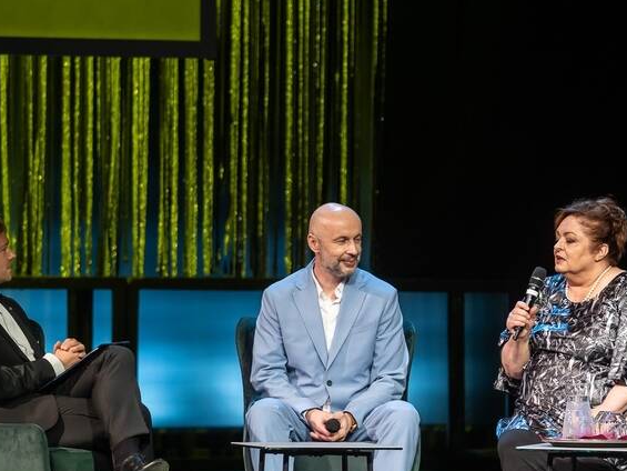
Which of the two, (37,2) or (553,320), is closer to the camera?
(553,320)

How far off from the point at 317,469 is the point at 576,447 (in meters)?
1.24

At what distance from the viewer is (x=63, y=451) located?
9.10 meters

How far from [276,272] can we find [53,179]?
1245 mm

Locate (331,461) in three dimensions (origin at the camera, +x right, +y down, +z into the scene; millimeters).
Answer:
(49, 624, 9353)

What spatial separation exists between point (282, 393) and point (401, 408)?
0.35 metres

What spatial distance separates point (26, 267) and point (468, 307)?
7.26ft

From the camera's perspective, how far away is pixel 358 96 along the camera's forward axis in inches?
683

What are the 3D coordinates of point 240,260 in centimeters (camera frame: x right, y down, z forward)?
(-37, 13, 1727)

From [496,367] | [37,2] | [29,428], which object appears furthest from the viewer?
[496,367]

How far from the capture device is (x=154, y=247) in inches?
677

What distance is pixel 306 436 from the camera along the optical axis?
30.9 feet

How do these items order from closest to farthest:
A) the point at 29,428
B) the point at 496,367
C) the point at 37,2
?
the point at 29,428, the point at 37,2, the point at 496,367

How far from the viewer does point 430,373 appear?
1688 cm

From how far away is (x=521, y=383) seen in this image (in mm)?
9602

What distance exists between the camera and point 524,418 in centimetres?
945

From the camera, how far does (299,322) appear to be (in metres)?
9.64

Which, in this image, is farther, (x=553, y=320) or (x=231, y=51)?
(x=231, y=51)

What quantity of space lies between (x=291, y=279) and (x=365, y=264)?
7.78m

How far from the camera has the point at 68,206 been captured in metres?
17.0

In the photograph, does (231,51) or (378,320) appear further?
(231,51)

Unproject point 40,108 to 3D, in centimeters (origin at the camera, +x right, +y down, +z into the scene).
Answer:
(-137, -64, 1698)

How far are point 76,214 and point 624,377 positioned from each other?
8.19 m
